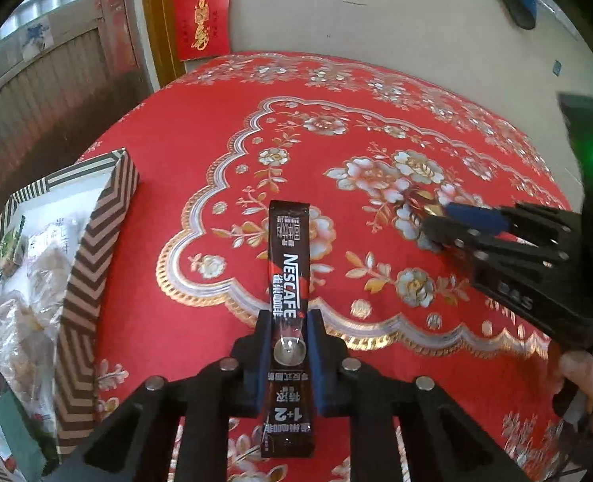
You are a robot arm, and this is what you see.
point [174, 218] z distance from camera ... 16.4 cm
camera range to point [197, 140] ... 22.1 cm
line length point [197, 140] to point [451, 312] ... 27.0 cm
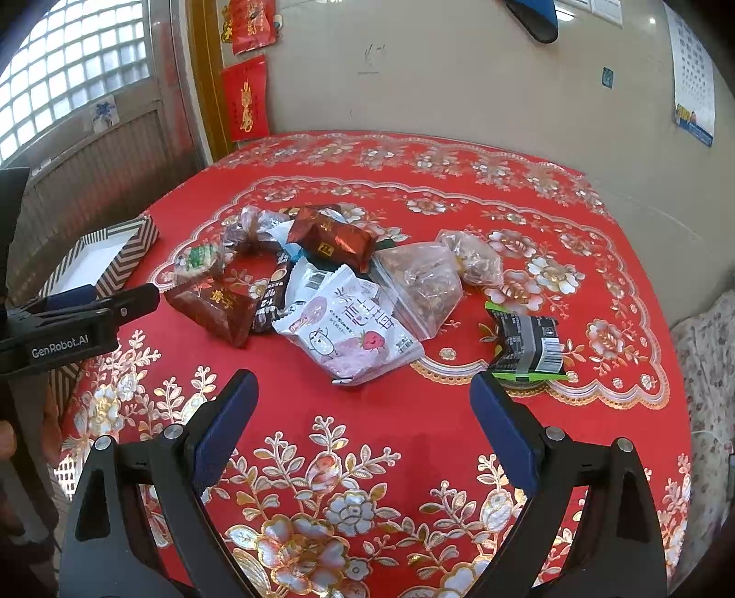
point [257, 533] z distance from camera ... 11.1 cm
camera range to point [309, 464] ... 14.4 cm
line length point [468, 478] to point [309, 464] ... 9.3 cm
